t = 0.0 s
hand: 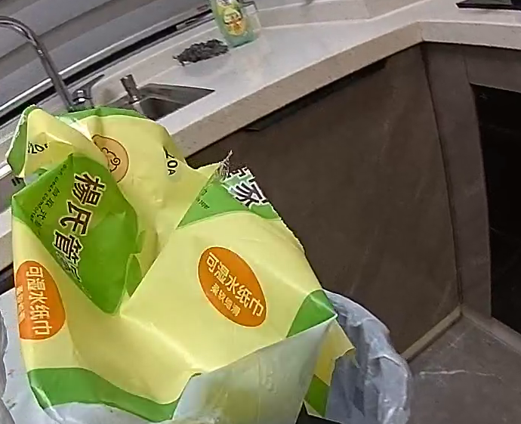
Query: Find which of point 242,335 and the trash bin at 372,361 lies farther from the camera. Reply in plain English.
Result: Checking point 242,335 against the trash bin at 372,361, the farther from the camera turns out to be the trash bin at 372,361.
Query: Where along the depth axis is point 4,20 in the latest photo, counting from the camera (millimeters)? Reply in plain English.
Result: Point 4,20 in the latest photo appears at a camera distance of 804 mm.
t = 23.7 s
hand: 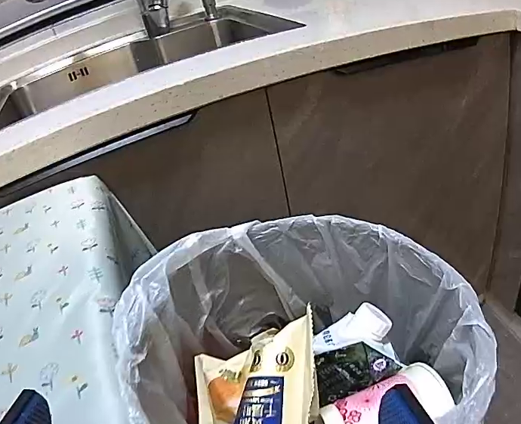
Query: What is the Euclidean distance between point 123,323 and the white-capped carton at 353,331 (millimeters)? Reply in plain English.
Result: The vector from point 123,323 to the white-capped carton at 353,331 has a length of 163 mm.
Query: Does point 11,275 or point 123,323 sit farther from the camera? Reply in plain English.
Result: Between point 11,275 and point 123,323, the object deeper in the scene is point 11,275.
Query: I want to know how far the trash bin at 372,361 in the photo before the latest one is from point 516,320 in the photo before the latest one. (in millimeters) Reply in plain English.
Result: Going straight from the trash bin at 372,361 in the photo before the latest one to point 516,320 in the photo before the latest one covers 873 mm.
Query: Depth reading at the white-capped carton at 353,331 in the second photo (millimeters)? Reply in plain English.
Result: The z-distance from the camera to the white-capped carton at 353,331 in the second photo is 323 mm.
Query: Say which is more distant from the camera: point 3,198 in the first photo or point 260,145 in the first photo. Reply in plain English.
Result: Seen from the camera, of point 3,198 in the first photo and point 260,145 in the first photo the further one is point 3,198 in the first photo.
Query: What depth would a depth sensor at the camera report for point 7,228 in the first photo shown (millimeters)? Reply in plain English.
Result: The distance between the lens and point 7,228 in the first photo shown is 571 mm.
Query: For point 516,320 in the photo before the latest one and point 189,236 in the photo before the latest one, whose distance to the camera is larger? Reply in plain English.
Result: Of point 516,320 in the photo before the latest one and point 189,236 in the photo before the latest one, the camera is farther from point 516,320 in the photo before the latest one.
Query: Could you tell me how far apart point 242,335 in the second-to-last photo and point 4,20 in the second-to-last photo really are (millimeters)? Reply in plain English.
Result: Point 242,335 in the second-to-last photo and point 4,20 in the second-to-last photo sit about 972 mm from each other.
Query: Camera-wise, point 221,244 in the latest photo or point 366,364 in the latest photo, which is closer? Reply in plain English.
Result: The nearer to the camera, of point 221,244 in the latest photo and point 366,364 in the latest photo, is point 366,364 in the latest photo.
